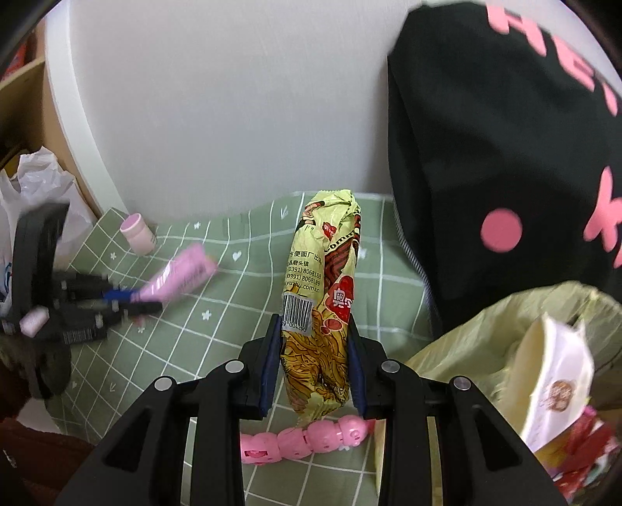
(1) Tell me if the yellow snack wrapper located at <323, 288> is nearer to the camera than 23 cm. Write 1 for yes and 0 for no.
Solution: 1
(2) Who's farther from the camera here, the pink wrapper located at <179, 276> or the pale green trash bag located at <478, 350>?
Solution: pink wrapper
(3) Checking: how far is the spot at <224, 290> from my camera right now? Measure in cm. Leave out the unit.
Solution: 30.1
